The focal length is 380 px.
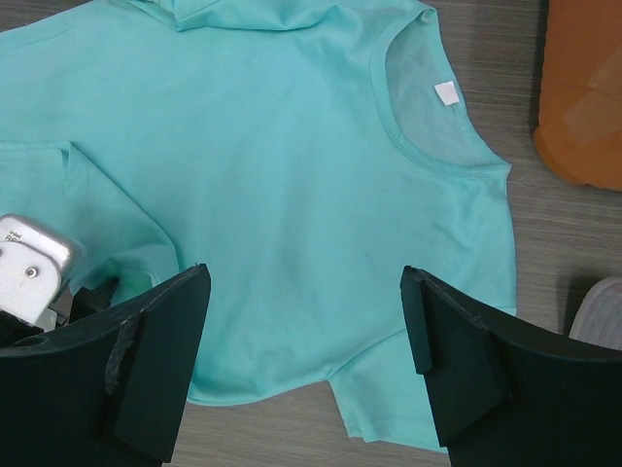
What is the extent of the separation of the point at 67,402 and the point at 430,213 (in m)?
0.338

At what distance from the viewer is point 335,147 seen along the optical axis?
37.4cm

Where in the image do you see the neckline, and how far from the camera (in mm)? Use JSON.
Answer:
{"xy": [428, 146], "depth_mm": 370}

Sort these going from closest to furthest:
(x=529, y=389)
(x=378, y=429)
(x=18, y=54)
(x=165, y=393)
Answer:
(x=529, y=389) → (x=165, y=393) → (x=378, y=429) → (x=18, y=54)

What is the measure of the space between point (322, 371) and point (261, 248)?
0.126m

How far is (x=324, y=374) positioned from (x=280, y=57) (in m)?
0.313

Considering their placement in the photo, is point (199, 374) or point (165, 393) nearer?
point (165, 393)

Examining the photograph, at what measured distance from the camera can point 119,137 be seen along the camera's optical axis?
38.5 centimetres

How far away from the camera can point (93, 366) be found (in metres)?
0.073

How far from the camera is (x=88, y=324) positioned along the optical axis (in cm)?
8.8

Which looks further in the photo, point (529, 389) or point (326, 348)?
point (326, 348)

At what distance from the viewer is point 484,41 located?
0.382m

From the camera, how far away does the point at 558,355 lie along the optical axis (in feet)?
0.211

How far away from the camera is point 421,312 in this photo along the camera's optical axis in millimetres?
133

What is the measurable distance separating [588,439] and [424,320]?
2.86 inches

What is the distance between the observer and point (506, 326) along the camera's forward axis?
0.286ft

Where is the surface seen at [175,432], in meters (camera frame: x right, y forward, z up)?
(-0.042, 0.116, -0.061)

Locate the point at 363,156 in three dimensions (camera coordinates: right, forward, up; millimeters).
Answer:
(50, 372, 75)
